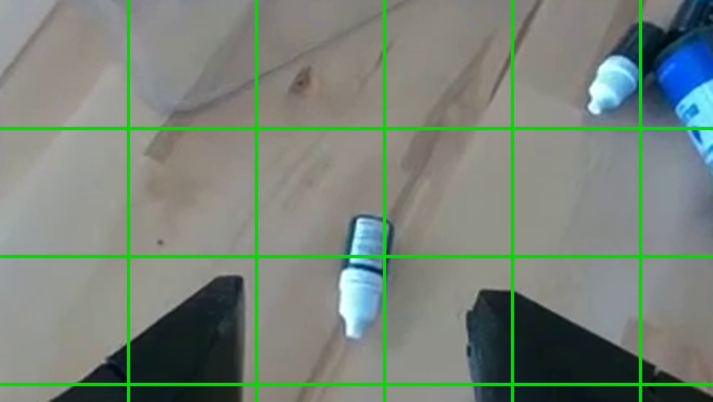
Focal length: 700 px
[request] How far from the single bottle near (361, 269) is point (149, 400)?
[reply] Approximately 21.3cm.
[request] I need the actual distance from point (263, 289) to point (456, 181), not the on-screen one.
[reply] I get 9.6cm.
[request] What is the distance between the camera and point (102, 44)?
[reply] 34.6cm.
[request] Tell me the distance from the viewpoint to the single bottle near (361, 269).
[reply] 27.7cm or so.
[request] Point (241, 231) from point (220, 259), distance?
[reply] Roughly 1.5cm.
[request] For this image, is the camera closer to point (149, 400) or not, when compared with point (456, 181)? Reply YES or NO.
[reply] YES
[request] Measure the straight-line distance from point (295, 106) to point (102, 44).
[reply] 10.9cm or so.
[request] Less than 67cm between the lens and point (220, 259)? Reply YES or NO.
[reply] YES
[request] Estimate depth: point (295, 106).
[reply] Depth: 32.8cm.
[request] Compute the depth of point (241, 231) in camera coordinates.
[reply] The depth is 30.4cm.
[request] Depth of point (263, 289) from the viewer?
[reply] Looks like 29.3cm.
